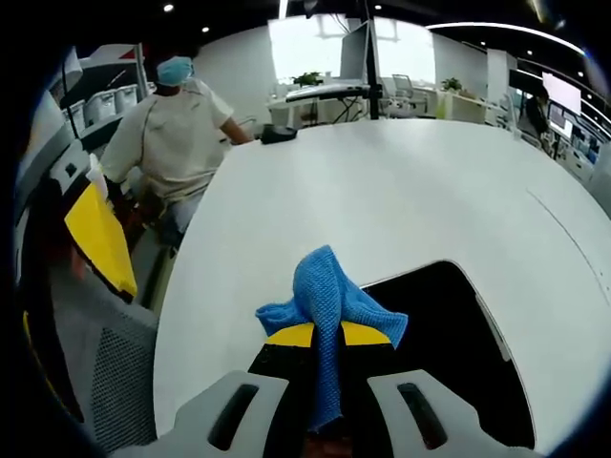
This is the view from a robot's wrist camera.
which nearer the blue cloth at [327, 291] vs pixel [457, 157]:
the blue cloth at [327, 291]
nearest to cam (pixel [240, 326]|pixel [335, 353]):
pixel [335, 353]
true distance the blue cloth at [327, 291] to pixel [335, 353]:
39 mm
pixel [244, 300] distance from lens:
157 mm
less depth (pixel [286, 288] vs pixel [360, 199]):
pixel [286, 288]
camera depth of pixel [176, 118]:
553 mm
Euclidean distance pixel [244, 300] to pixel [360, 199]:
167 mm
